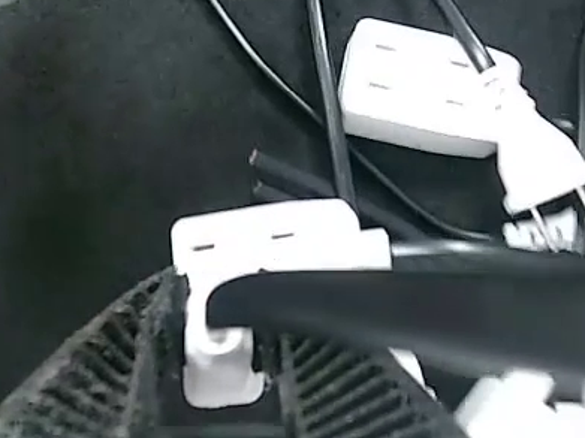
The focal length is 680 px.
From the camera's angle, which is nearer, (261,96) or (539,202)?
(539,202)

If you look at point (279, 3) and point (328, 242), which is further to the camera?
point (279, 3)

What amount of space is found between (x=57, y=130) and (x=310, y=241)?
10.2 cm

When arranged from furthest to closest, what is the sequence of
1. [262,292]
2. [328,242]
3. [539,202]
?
1. [539,202]
2. [328,242]
3. [262,292]

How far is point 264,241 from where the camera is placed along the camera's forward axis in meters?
0.140

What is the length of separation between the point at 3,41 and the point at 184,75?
58mm

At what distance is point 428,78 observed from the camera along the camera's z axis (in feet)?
0.627

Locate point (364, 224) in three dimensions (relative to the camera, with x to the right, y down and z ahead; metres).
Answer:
(0.021, 0.002, 0.198)

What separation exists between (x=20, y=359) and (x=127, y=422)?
110 millimetres

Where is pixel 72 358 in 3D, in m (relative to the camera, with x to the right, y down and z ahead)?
(-0.033, 0.021, 0.103)

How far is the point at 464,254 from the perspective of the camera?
198mm

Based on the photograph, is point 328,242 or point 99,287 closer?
point 328,242

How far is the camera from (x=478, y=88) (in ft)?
0.626

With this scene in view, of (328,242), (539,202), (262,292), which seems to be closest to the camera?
(262,292)

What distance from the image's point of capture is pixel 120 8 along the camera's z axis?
21.1cm

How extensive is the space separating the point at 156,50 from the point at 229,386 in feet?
0.399

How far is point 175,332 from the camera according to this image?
0.394 feet

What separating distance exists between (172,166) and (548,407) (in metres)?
0.121

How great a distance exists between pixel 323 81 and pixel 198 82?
40 millimetres

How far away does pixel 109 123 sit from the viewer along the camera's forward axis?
203mm

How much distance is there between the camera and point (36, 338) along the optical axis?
189mm

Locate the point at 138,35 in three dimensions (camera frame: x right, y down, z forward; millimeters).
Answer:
(-48, -58, 210)

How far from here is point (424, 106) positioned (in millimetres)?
190
